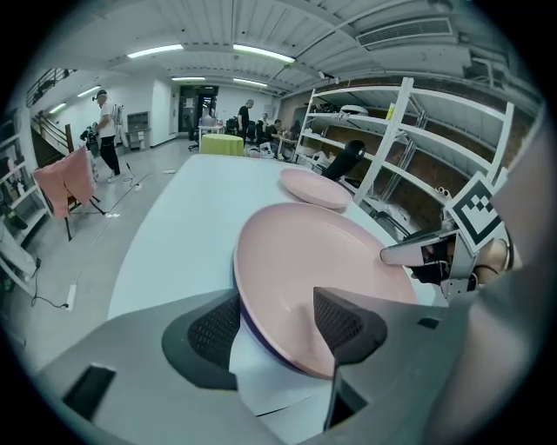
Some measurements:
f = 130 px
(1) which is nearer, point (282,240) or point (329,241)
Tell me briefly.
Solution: Closer: point (282,240)
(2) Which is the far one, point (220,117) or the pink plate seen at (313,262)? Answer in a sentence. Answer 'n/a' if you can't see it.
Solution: Point (220,117) is deeper.
